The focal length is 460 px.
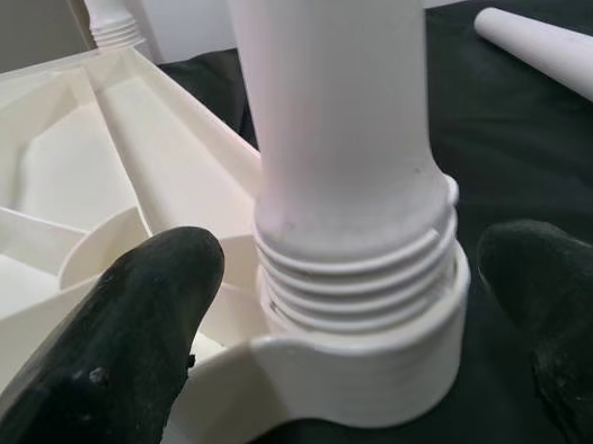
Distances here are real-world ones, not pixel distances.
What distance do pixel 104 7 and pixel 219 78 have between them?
0.162m

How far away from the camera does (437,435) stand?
111mm

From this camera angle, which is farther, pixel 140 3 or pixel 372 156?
pixel 140 3

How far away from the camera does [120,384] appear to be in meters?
0.063

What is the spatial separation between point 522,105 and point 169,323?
273 mm

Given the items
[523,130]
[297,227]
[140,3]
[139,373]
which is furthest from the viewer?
[140,3]

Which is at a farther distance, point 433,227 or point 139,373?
point 433,227

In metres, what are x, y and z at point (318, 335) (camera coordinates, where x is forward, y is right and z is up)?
(0.105, 0.005, -0.026)

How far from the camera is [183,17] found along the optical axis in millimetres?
481

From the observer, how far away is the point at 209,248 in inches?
3.67

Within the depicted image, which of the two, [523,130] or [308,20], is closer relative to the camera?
[308,20]

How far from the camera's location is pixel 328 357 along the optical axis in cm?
10.5

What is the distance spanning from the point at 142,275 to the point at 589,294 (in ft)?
0.229

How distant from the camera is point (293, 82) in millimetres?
81

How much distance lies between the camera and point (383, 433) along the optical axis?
11.6 cm

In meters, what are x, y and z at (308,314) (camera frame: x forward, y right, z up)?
(0.104, 0.003, -0.021)

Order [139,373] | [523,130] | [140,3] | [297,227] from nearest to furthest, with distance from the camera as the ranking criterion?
[139,373] → [297,227] → [523,130] → [140,3]

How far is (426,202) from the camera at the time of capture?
0.095 metres

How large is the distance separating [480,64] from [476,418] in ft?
1.036

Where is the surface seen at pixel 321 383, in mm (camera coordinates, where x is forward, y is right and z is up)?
(112, 6, -39)

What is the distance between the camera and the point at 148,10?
1.581 ft

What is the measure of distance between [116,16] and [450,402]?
20.29 inches
